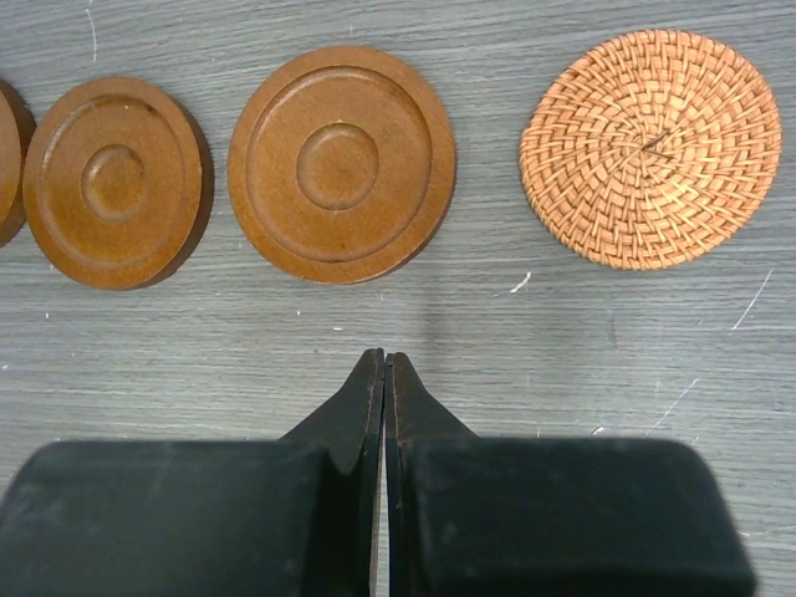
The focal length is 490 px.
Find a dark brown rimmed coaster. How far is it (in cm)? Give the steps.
Pixel: (120, 164)
Opposite edges: (118, 77), (118, 289)
Apparent size = 289 - 77 = 212 px
Actual size ≈ 10.8 cm
Depth = focal length · actual size / apparent size = 490 · 10.8 / 212 = 25.0 cm
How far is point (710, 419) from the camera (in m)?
0.20
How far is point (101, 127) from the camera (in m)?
0.25
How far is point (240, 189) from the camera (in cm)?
23.4
